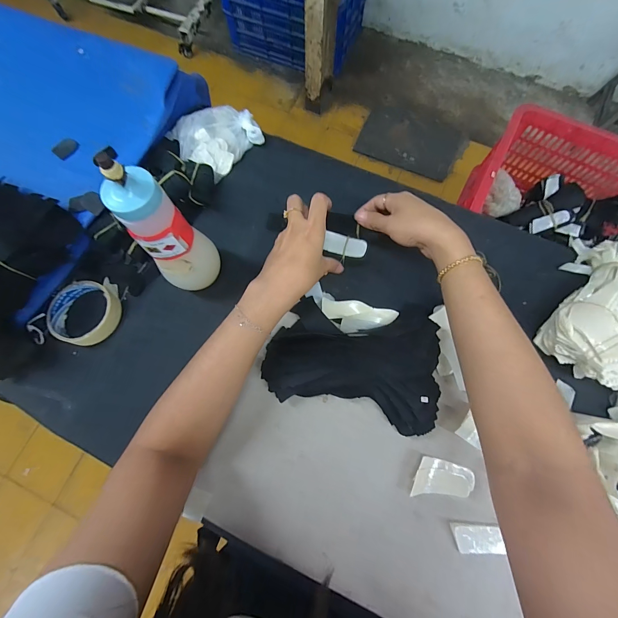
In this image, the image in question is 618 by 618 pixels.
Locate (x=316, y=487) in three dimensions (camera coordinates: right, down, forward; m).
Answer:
(0.008, 0.208, 0.357)

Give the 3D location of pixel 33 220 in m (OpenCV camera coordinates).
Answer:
(-0.334, -0.108, 0.371)

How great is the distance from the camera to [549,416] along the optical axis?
23.9 cm

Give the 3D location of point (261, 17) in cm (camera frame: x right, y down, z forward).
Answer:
(-21.1, -129.0, 135.2)

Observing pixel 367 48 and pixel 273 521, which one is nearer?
pixel 273 521

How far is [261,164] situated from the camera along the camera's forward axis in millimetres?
482

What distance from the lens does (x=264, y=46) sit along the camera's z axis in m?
1.464

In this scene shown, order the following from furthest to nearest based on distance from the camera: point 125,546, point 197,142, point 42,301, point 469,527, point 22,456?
1. point 22,456
2. point 197,142
3. point 42,301
4. point 469,527
5. point 125,546

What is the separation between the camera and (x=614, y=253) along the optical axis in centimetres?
38.5

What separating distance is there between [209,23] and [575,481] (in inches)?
83.61

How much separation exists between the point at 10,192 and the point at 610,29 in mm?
1982

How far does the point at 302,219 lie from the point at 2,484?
138.2 centimetres

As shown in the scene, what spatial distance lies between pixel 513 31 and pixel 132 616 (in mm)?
2084

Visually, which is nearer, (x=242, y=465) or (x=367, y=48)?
(x=242, y=465)

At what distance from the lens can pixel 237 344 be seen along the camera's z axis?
0.315m

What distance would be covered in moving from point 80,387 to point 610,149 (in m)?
1.039

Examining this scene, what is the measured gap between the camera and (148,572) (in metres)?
0.243

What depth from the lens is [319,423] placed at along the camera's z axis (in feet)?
1.232

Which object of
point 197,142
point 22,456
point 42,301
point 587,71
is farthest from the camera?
point 587,71

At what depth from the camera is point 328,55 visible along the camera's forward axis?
128.3 centimetres

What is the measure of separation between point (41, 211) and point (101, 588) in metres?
0.412

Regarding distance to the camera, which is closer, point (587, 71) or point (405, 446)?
point (405, 446)

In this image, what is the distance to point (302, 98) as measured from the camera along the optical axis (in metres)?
1.435
